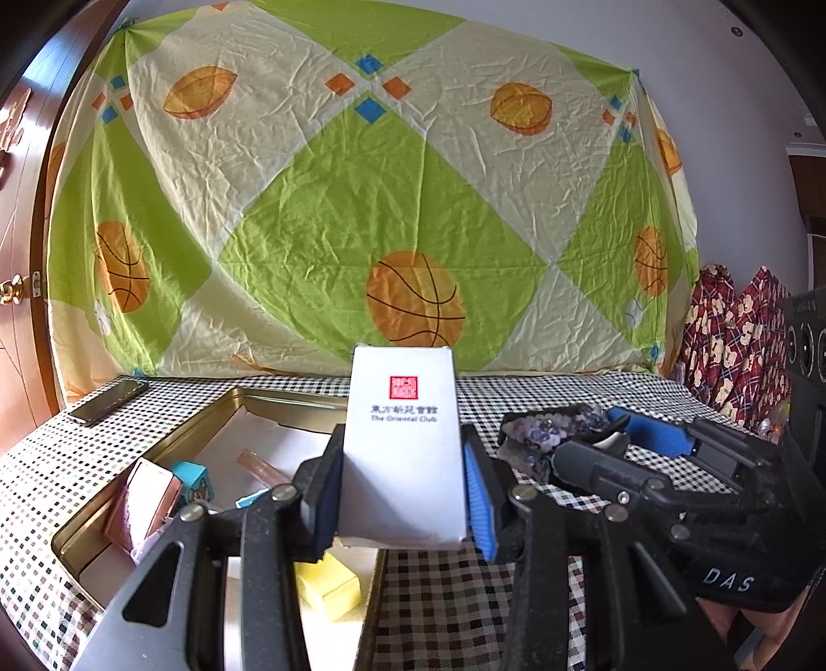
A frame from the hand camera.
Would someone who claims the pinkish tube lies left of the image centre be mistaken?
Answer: No.
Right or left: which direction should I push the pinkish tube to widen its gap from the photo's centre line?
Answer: Left.
